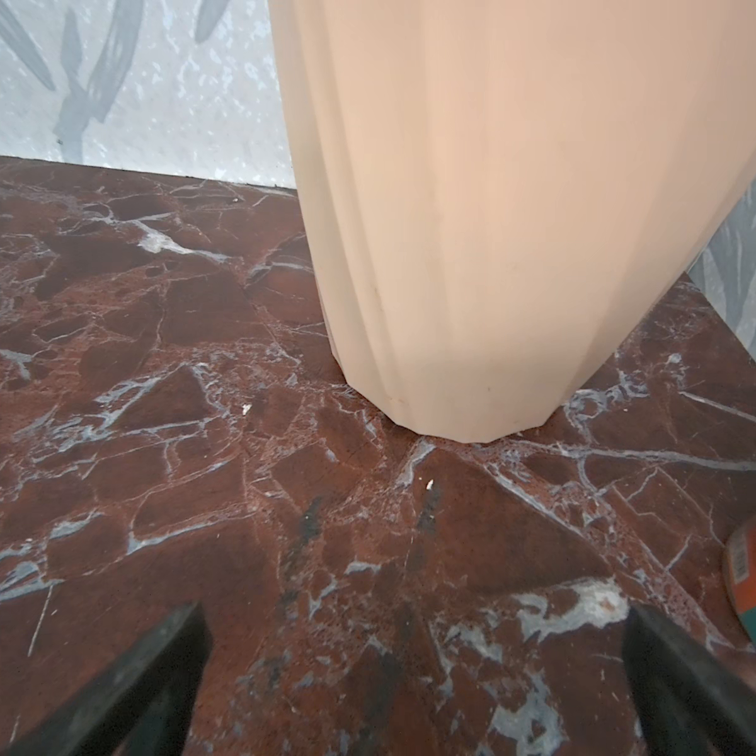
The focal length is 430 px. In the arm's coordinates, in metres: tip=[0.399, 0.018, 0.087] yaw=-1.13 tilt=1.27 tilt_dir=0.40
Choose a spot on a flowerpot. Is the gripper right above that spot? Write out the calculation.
Flowerpot: pixel (507, 196)
Where the gripper would land: (378, 706)
Error right in the image ≈ 0.022 m
Error up in the image ≈ 0.085 m
Image right, in the arm's axes = (cos(yaw), sin(yaw)) = (cos(-1.13), sin(-1.13)) = (0.427, -0.904)
Image up, in the arm's axes = (-sin(yaw), cos(yaw)) = (0.904, 0.427)
Move = error right × image right + error up × image up = 0.022 × (0.427, -0.904) + 0.085 × (0.904, 0.427) = (0.086, 0.016) m
Goal = tip + move = (0.399, 0.018) + (0.086, 0.016) = (0.485, 0.034) m
Length of the move = √(0.086² + 0.016²) = 0.087 m
Lined up (within 0.02 m)? 0.087 ≥ 0.02, so no
